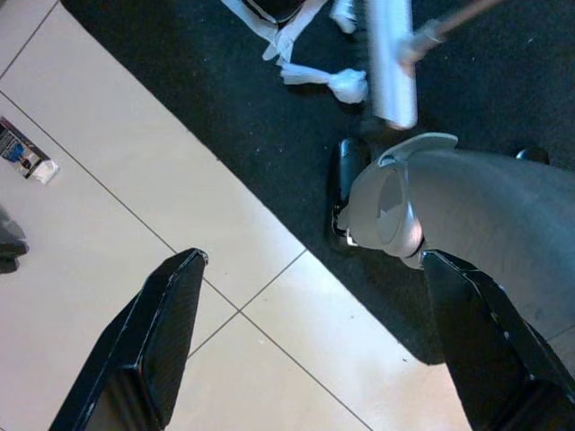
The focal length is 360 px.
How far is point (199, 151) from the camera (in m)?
0.63
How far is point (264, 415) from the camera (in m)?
0.75
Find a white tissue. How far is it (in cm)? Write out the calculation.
Pixel: (348, 84)
Edge pixels: (283, 79), (366, 87)
Apparent size = sqrt((366 - 283)^2 + (87 - 79)^2) = 83 px
True size ≈ 13.4 cm
Depth = focal length * true size / apparent size = 360 * 13.4 / 83 = 58.1 cm
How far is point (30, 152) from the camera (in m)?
0.62
